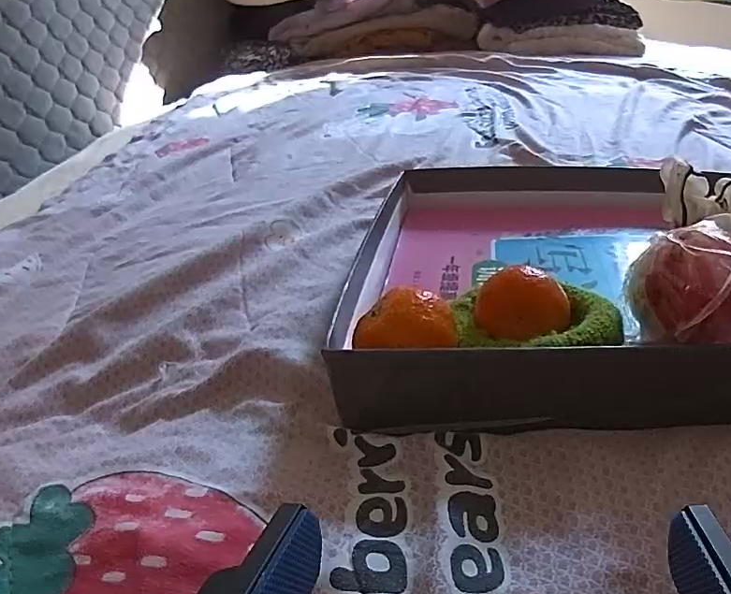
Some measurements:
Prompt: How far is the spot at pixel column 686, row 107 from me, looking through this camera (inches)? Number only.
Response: 23.9

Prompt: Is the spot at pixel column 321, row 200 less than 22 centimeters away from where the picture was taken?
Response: No.

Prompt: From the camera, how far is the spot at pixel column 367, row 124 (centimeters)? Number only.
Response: 60.6

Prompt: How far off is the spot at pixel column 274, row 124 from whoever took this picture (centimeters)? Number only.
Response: 65.3

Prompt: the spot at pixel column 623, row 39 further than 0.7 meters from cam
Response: Yes.

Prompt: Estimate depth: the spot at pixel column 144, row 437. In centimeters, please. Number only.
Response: 22.6

